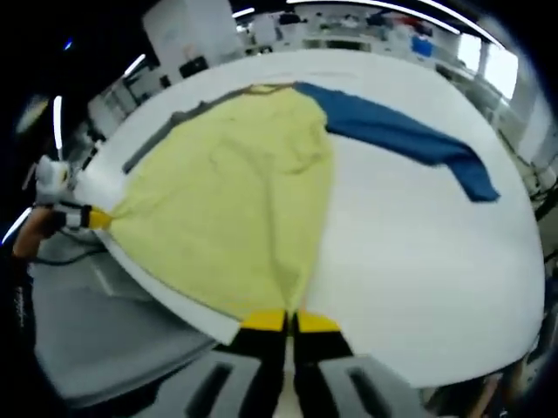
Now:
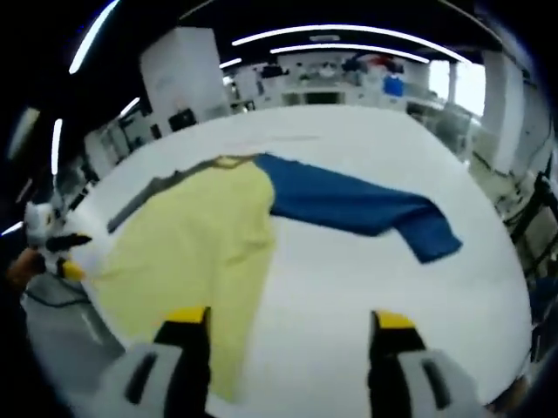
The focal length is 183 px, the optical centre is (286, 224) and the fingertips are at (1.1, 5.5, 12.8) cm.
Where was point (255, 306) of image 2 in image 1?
[323, 217]
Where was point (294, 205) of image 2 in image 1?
[348, 126]
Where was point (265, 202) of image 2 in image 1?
[318, 120]
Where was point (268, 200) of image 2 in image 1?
[321, 119]
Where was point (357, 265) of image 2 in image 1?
[419, 188]
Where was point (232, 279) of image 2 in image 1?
[292, 191]
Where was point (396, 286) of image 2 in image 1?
[453, 215]
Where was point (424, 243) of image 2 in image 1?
[472, 183]
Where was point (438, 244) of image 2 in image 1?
[482, 188]
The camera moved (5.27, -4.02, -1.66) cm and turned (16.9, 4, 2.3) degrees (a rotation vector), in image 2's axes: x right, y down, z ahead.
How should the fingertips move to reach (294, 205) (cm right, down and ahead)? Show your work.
Same point in image 1: (348, 126)
Lens distortion: too large to triangulate
Depth ≈ 26.2 cm
Right of the camera = (x - centre x) * depth / focal length = (294 - 286) * 26.2 / 183 = 1.1 cm
Down from the camera = (y - centre y) * depth / focal length = (205 - 224) * 26.2 / 183 = -2.7 cm
From the fingertips = (right, down, depth) - fingertips = (1.1, -2.7, 26.2) - (1.1, 5.5, 12.8) = (0.0, -8.2, 13.4) cm
Between the fingers? no
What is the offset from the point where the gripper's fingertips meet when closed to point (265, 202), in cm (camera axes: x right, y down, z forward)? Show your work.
Same point in image 1: (318, 120)
Lens distortion: too large to triangulate
Depth ≈ 26.4 cm
Right of the camera = (x - centre x) * depth / focal length = (265 - 286) * 26.4 / 183 = -3.0 cm
Down from the camera = (y - centre y) * depth / focal length = (202 - 224) * 26.4 / 183 = -3.2 cm
From the fingertips = (right, down, depth) - fingertips = (-3.0, -3.2, 26.4) - (1.1, 5.5, 12.8) = (-4.1, -8.7, 13.6) cm
Between the fingers? no
